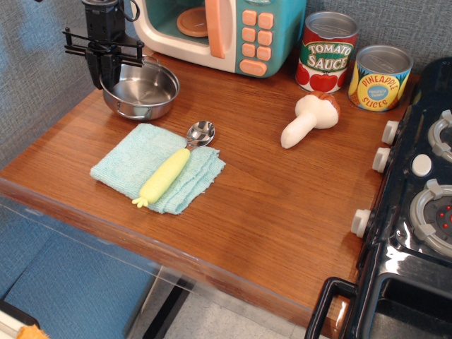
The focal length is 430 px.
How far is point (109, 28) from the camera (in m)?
0.495
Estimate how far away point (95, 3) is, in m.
0.473
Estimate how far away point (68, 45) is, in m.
0.530
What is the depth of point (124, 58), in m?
0.520
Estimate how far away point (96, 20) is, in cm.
49.2
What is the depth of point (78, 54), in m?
0.532
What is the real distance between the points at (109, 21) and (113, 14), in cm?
1.1
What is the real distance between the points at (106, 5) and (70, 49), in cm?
8.8
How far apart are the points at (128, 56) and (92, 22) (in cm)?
5.5
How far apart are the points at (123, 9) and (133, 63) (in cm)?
6.6
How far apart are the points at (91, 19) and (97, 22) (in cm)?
0.8
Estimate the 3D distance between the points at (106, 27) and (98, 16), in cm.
1.4
